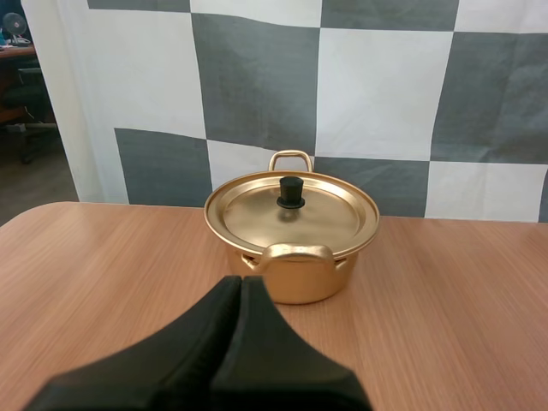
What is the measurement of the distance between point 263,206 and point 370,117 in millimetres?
202

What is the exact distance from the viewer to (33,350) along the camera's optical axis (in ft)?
0.868

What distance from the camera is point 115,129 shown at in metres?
0.507

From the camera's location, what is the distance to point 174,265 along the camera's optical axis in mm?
362

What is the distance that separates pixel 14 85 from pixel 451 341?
10.094 feet

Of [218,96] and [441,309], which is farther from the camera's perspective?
[218,96]

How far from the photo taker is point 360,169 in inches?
17.62

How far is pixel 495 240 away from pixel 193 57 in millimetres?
447

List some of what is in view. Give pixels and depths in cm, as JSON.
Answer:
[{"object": "golden pot", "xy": [295, 270], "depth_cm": 27.8}]

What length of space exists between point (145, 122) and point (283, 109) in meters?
0.210

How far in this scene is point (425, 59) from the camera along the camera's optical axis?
0.406m

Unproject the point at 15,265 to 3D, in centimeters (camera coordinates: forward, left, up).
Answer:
(35.6, 28.5, -6.6)

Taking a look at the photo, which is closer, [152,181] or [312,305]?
[312,305]

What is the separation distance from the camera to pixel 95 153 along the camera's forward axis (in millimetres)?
532

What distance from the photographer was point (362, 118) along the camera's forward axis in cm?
43.3

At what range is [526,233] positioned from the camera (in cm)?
43.1

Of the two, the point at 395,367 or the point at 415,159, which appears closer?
the point at 395,367

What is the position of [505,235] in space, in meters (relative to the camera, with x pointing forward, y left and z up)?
(0.424, -0.290, -0.040)
